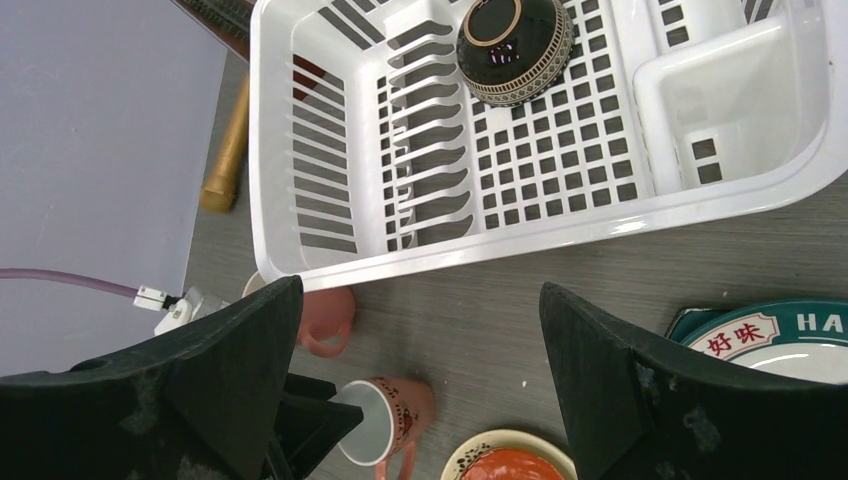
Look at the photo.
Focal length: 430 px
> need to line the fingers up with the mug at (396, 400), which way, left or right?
left
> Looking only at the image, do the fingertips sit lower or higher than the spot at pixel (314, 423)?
higher
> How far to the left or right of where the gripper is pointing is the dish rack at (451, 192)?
0.027 meters right
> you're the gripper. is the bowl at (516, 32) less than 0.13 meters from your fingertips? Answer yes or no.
no
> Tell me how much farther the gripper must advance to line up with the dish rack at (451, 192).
about 0.232 meters
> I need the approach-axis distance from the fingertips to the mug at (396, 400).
about 0.046 meters
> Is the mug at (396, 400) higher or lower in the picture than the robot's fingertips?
lower
